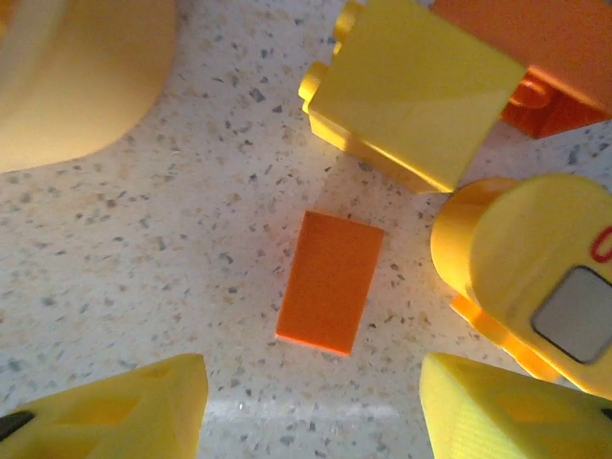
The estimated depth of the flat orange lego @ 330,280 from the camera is 8.8 cm.
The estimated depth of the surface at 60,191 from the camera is 12.1 cm.
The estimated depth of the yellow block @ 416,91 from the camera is 8.3 cm.
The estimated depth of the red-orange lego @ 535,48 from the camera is 8.1 cm.
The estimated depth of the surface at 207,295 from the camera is 12.2 cm.
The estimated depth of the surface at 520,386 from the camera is 7.1 cm.
